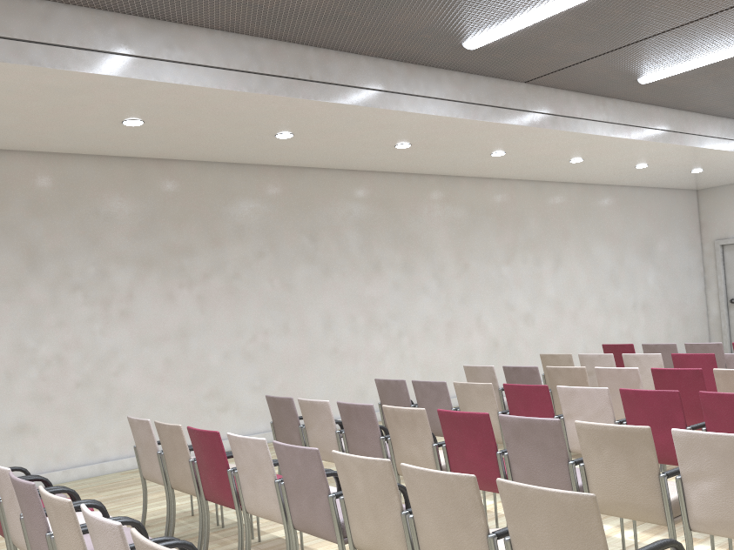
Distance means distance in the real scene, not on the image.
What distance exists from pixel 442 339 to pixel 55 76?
7.15m

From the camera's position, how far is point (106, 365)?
27.7ft

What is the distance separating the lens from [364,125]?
8.20m

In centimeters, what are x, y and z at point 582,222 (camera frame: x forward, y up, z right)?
(1390, 94, 386)

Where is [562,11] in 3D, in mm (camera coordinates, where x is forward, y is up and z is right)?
(6770, 2276, 1694)

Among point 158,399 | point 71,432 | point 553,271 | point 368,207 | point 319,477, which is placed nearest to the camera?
point 319,477

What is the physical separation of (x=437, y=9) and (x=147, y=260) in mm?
4408

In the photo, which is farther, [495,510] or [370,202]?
[370,202]

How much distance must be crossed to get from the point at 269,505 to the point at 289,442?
2115mm

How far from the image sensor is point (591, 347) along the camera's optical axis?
13.8 metres

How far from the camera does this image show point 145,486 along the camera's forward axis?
6009 millimetres

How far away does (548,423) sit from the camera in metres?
4.26

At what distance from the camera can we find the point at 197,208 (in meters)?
9.28

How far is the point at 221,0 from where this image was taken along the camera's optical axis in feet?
19.5

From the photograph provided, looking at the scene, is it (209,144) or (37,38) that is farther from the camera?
(209,144)

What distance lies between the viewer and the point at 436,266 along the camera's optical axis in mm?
11616

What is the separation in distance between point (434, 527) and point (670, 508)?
1.33 metres

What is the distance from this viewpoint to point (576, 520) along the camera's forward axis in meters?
2.66

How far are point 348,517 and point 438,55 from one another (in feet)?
17.0

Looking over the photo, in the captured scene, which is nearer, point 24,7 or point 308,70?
point 24,7

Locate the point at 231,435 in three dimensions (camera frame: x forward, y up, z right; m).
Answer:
(4.60, -0.96, -0.81)

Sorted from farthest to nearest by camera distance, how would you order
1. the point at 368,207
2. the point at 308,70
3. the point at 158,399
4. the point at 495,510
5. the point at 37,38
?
the point at 368,207, the point at 158,399, the point at 308,70, the point at 37,38, the point at 495,510

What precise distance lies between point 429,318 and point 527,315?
2.18 meters
